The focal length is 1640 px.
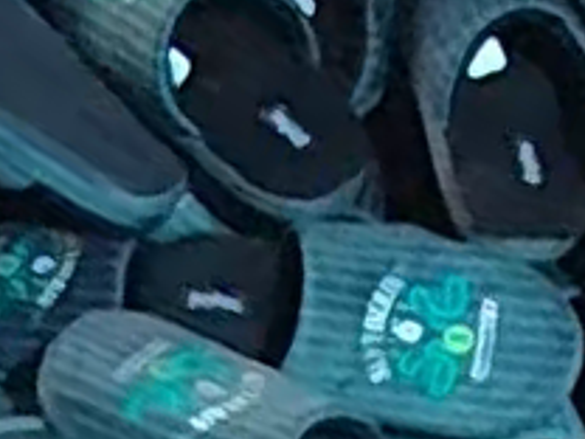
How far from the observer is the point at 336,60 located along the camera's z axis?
1.028m

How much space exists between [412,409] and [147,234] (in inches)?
7.60

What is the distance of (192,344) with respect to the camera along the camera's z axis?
882 millimetres

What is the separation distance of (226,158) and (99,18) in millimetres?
113

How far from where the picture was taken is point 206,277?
3.202ft

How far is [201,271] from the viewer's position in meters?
0.979

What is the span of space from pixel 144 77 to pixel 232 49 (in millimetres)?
53

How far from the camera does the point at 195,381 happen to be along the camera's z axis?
85.3 cm

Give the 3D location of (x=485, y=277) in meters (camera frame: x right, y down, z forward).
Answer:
(0.107, 0.032, 0.918)

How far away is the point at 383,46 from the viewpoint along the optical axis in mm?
1024

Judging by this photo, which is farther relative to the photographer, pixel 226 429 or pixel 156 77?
pixel 156 77

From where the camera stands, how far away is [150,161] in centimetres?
98.0

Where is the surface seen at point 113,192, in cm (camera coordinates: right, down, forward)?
(-10.7, -1.6, 97.7)

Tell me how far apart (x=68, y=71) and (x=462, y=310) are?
0.907 feet

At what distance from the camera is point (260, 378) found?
0.859 metres

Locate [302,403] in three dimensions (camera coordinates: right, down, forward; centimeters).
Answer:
(0.5, 9.5, 84.3)

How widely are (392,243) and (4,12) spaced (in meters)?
0.275

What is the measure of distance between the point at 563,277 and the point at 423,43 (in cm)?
16.6

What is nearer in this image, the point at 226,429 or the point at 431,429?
the point at 226,429

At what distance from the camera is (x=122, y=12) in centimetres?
95.7
